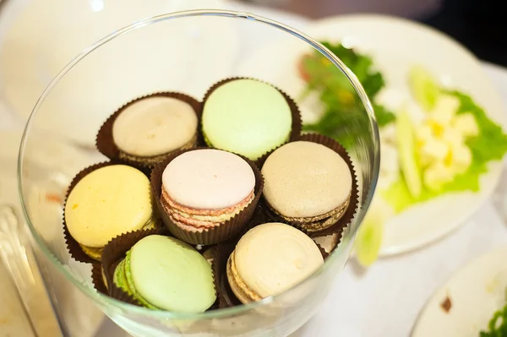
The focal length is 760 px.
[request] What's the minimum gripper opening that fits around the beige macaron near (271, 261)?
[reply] 4.3 centimeters.
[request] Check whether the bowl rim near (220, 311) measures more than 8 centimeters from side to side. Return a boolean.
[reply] True
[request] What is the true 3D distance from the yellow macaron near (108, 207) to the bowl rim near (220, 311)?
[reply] 9.9 centimeters.
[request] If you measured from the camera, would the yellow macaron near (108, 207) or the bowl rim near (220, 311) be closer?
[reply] The bowl rim.
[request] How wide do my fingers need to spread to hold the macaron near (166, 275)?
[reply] 4.5 centimeters.
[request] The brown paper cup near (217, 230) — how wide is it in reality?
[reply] 4.7 centimeters.
